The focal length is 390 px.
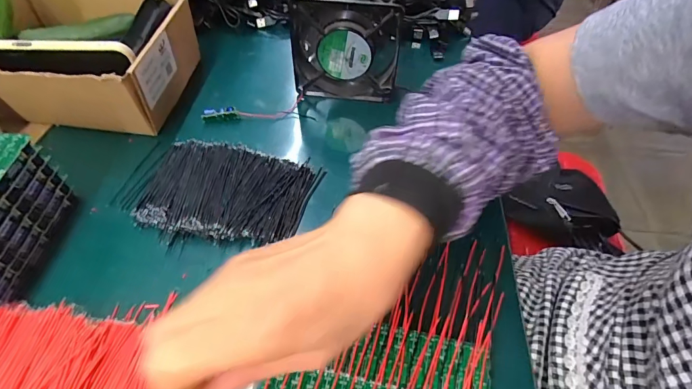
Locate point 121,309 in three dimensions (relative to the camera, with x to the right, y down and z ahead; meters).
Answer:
(-0.183, 0.093, 0.315)

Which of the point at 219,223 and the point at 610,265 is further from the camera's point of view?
the point at 610,265

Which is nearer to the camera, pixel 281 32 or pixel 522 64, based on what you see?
pixel 522 64

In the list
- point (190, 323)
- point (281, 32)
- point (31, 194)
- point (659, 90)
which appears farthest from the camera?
point (281, 32)

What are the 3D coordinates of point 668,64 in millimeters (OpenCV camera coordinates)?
(187, -75, 225)

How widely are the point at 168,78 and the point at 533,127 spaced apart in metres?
0.383

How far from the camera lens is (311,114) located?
1.664ft

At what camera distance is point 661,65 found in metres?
0.227

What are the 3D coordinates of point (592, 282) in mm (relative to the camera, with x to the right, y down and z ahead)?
(238, 85, 374)

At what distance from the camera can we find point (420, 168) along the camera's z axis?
9.24 inches

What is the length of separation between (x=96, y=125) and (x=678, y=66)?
51.2 centimetres

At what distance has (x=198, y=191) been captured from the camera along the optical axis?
0.360m

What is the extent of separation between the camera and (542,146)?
294 millimetres

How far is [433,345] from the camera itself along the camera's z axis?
27.9cm

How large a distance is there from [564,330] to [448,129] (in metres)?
0.227

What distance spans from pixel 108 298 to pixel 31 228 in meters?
0.089

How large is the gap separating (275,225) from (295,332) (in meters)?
0.190

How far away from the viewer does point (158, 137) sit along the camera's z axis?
17.15 inches

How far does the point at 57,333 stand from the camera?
0.274 m

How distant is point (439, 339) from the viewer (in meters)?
0.282

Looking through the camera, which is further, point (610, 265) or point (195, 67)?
point (195, 67)

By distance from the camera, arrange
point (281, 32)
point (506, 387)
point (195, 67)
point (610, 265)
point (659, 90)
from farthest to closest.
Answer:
point (281, 32) → point (195, 67) → point (610, 265) → point (506, 387) → point (659, 90)

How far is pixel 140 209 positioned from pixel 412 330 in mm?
263
